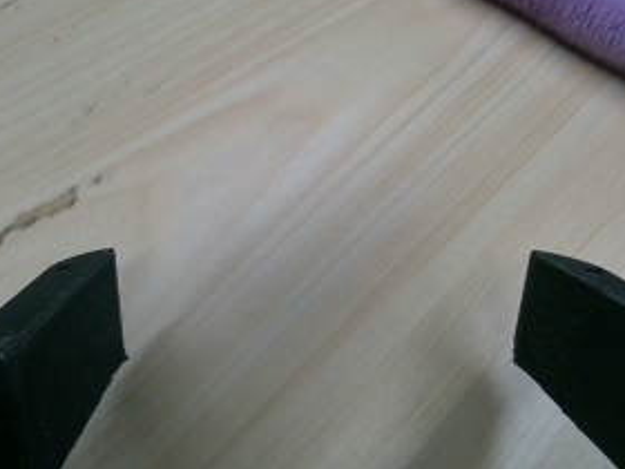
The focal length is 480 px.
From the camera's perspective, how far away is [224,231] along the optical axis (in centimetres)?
12.1

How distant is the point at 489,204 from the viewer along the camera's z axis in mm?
132

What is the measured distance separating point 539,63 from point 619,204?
0.053 metres

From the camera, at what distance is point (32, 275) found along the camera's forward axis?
110 mm

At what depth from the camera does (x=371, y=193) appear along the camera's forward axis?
130mm

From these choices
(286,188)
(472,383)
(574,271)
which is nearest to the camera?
(574,271)

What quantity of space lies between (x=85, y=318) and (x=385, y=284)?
0.069 meters

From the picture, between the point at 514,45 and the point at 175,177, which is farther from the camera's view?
the point at 514,45

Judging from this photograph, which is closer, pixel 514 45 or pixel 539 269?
pixel 539 269

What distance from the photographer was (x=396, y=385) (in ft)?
0.350

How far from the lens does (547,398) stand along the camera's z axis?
0.108 metres

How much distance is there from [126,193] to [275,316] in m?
0.051

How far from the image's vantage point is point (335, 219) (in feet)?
0.410

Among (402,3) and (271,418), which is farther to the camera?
(402,3)

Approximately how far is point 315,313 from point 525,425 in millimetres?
50

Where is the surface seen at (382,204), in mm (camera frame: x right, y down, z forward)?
(18, -8, 129)

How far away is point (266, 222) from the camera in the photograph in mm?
123

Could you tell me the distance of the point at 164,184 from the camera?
12.6cm

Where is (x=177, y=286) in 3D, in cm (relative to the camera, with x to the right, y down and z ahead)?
(-3.2, 1.2, 11.3)

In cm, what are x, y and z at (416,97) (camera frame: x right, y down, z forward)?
(3.1, -4.1, 14.8)

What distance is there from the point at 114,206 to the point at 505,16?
0.142 m

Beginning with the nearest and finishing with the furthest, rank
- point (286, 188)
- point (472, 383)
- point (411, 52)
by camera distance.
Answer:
point (472, 383) < point (286, 188) < point (411, 52)
